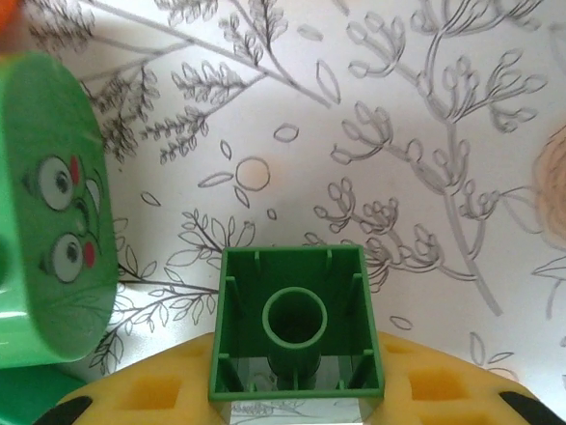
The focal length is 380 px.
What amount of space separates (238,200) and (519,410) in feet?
0.240

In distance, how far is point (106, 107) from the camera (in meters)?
0.097

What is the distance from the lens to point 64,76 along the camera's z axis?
0.268 ft

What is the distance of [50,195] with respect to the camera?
0.073m

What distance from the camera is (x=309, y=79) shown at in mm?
98

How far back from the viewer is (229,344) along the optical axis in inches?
3.16

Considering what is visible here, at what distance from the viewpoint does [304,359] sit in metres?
0.078

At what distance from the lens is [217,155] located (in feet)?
0.325

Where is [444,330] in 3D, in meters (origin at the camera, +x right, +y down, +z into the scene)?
(0.046, 0.034, 0.107)

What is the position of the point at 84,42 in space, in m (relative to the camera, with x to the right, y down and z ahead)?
(-0.050, -0.043, 0.095)

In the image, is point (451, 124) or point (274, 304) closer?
point (274, 304)

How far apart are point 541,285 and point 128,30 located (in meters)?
0.133

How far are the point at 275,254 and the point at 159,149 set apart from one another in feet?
0.137

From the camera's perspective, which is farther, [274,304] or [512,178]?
[512,178]

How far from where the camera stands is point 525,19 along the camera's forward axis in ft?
0.321

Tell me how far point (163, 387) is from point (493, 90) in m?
0.107

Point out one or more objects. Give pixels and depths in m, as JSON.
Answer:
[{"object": "square green brick", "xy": [296, 325], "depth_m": 0.093}]
